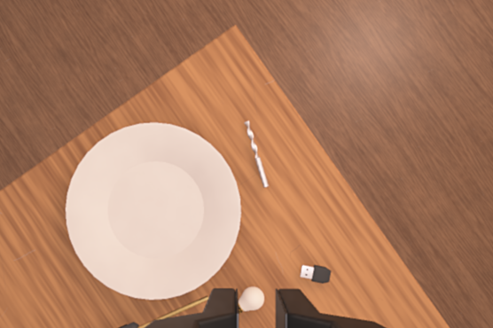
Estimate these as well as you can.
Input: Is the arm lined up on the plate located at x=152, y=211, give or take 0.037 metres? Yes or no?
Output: no
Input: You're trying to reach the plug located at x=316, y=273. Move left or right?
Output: right
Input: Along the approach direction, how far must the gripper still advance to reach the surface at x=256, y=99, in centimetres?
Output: ~29.7 centimetres
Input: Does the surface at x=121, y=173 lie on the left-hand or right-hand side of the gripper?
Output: left
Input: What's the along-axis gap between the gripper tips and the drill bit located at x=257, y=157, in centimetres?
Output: ~29.2 centimetres
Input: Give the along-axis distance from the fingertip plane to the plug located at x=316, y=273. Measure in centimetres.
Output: ~28.3 centimetres
